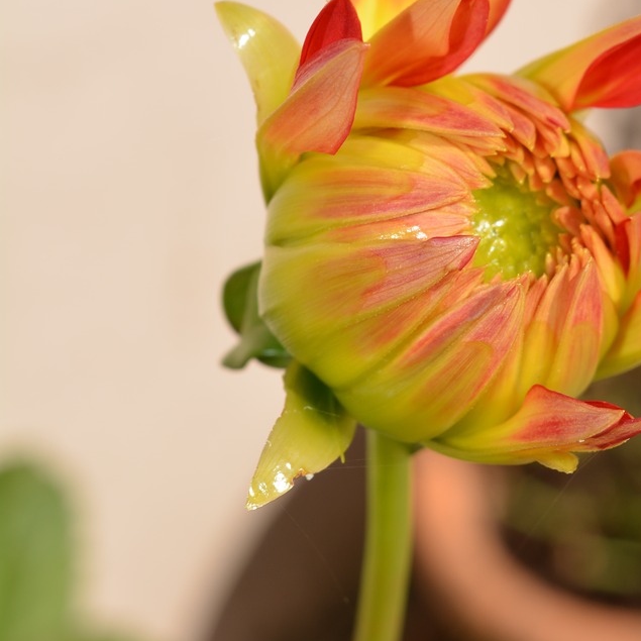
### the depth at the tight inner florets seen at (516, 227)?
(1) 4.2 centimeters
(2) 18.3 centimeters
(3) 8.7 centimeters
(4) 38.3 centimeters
2

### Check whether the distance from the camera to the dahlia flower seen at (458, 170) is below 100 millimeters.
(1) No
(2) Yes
1

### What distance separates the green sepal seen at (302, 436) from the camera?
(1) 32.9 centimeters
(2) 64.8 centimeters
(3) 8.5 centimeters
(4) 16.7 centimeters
4

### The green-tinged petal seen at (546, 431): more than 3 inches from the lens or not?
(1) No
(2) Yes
2

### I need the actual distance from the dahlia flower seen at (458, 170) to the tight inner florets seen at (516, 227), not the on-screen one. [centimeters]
0.8 centimeters

